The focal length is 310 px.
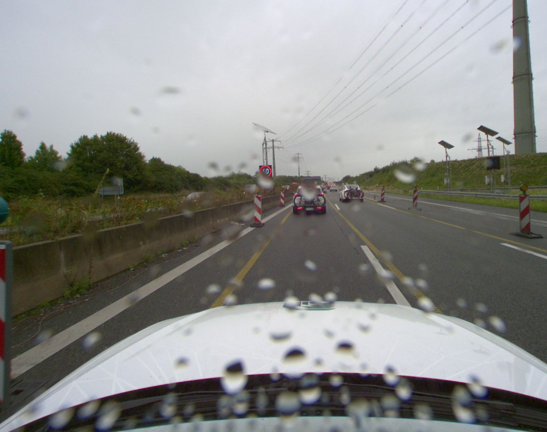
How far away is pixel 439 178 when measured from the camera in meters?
60.4

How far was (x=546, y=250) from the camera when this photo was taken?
6.38 meters

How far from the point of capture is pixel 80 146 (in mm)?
54407

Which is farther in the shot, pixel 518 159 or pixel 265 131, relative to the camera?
pixel 518 159

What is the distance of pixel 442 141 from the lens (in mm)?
33638

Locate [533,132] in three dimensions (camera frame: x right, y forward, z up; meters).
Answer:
(53.08, 57.07, 16.66)

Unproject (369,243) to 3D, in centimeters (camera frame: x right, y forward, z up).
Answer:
(246, 783, -69)

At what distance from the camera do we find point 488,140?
82.0 ft

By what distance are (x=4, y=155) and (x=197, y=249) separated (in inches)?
2153

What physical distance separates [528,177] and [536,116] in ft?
80.6

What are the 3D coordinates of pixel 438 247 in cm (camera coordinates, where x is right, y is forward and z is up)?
(392, 714, -75)

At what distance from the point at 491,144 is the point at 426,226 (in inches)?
810

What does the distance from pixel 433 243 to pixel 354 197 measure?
18.4 m

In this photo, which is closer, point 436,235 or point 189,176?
point 436,235

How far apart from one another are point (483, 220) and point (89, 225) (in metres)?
13.2

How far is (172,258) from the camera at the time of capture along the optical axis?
703 centimetres

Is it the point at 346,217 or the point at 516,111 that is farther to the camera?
the point at 516,111

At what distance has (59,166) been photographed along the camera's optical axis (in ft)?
177

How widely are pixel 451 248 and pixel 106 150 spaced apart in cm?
6147

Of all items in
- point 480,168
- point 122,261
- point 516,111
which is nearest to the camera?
point 122,261

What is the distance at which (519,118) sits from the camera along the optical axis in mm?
58368

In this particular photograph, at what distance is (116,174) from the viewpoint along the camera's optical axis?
184ft

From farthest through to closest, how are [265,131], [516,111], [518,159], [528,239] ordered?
[516,111] > [518,159] > [265,131] > [528,239]
